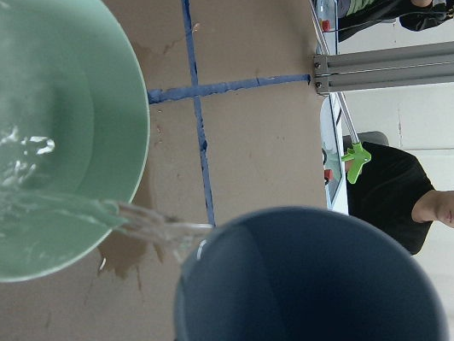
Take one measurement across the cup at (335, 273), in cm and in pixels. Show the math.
Physical size ~ 9.8 cm
Endpoints: (182, 273), (425, 273)
Size in pixels = 425 - 182 = 243 px
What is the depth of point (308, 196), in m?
0.62
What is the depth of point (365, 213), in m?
1.60
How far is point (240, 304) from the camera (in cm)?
16.9
